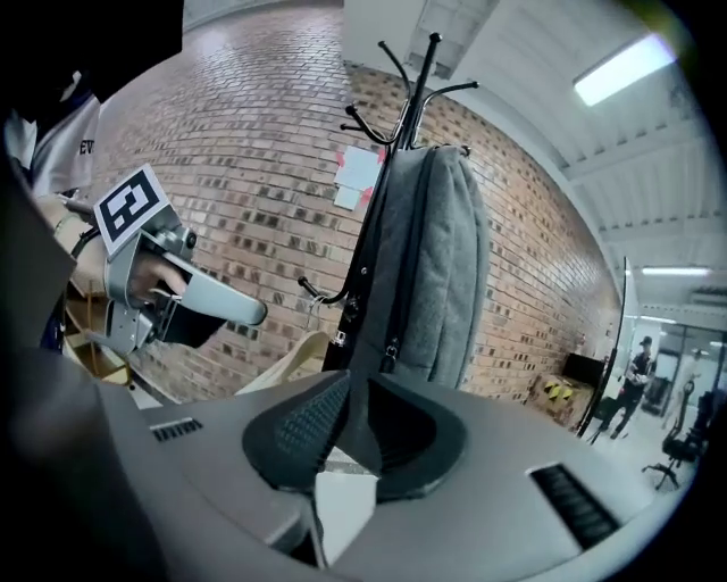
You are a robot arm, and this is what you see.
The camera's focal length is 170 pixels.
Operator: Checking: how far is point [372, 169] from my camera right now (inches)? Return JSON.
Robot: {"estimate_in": 26.2}
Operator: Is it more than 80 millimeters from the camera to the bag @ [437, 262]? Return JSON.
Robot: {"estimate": true}
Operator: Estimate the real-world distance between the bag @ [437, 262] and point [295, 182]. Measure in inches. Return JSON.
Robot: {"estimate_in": 29.4}
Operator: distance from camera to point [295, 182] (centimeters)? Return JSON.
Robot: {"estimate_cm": 63.3}
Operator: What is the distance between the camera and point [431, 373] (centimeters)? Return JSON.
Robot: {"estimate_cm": 12.6}
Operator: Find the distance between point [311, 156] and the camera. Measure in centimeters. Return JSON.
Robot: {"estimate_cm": 63.2}
